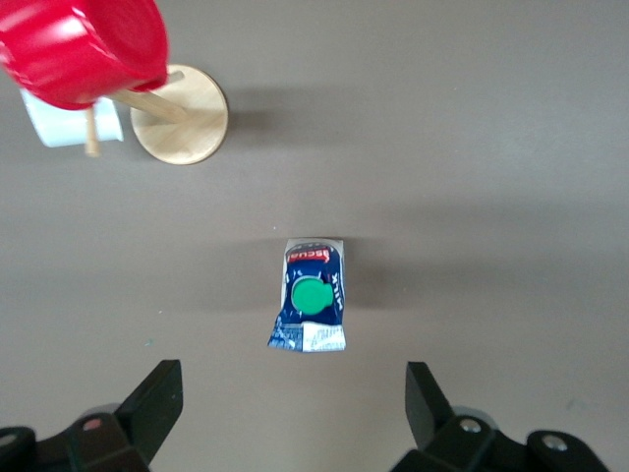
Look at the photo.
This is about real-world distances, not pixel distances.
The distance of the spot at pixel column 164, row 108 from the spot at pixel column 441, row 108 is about 0.34 m.
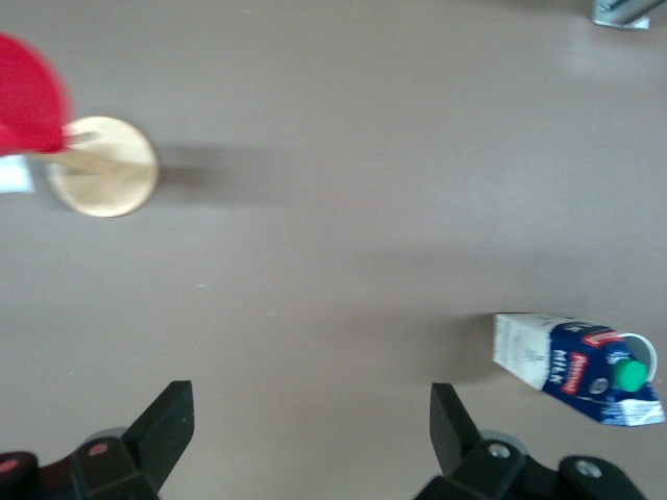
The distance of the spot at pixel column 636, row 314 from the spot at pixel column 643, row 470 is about 0.25 m.
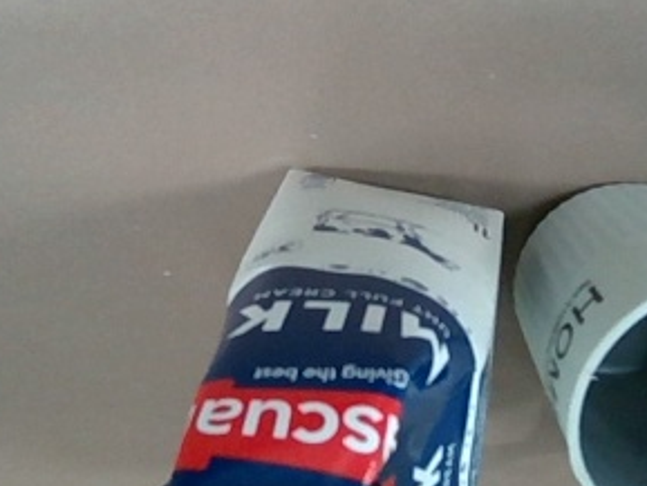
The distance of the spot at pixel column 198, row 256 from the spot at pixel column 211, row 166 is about 0.03 m.
